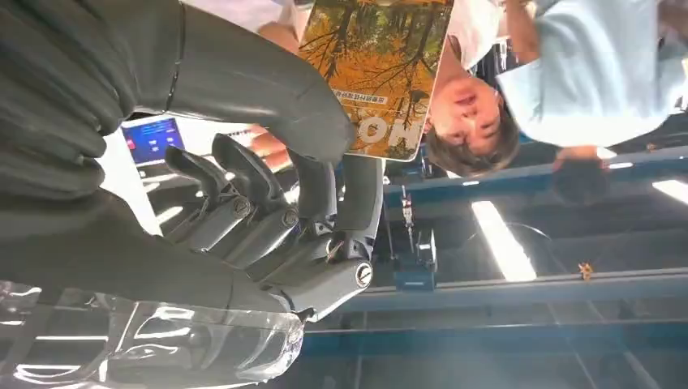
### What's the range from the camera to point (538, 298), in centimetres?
223.3

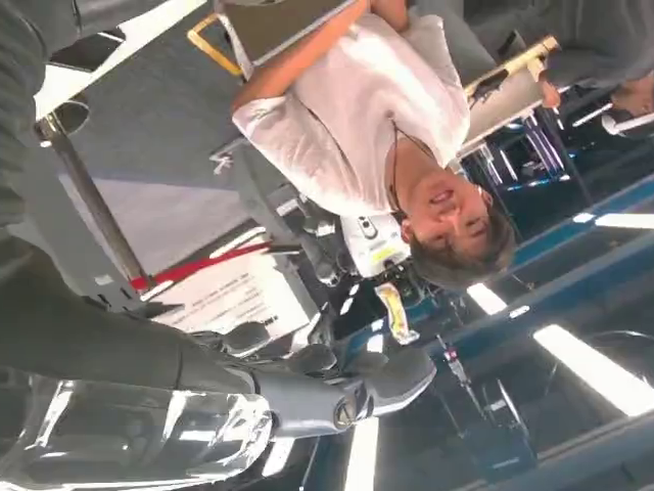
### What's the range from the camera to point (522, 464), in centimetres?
194.9

